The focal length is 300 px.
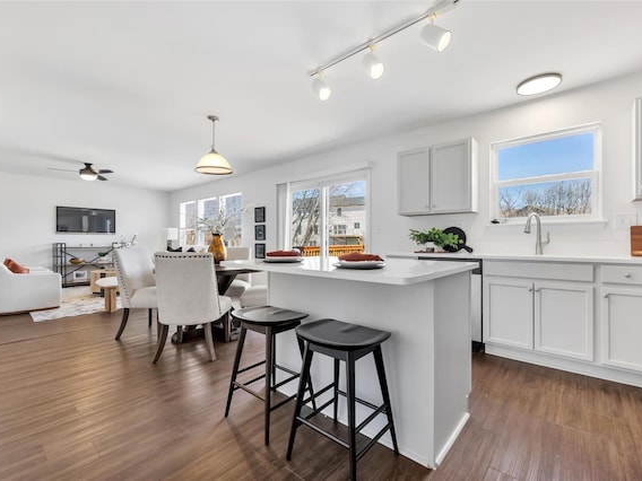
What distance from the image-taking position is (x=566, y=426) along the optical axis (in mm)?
1676

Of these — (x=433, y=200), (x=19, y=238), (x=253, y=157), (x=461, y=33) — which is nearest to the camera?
(x=461, y=33)

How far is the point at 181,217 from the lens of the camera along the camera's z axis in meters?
8.21

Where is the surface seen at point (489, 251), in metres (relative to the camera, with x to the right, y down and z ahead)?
(1.80, 0.11, 3.18)

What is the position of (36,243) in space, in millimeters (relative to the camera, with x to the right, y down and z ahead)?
(-6187, 60, 6737)

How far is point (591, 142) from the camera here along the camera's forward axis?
8.88ft

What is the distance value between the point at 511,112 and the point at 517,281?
1.77 meters

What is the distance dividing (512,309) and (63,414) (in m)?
3.32

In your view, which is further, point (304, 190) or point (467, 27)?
point (304, 190)

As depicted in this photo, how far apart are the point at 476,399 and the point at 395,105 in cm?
269

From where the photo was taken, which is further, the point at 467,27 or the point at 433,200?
the point at 433,200

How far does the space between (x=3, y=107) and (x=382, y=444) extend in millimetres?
4630

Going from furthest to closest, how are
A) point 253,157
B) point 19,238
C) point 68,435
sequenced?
point 19,238
point 253,157
point 68,435

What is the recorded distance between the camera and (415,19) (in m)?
1.85

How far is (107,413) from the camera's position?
189 cm

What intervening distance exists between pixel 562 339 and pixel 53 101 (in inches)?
200

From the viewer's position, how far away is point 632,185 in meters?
2.41

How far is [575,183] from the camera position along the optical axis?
279 cm

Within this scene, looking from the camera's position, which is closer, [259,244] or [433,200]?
[433,200]

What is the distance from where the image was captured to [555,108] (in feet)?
9.24

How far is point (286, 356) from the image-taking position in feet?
6.72

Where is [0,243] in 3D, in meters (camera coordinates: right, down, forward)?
(-6.56, 0.06, 6.35)

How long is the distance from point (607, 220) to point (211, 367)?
362 centimetres
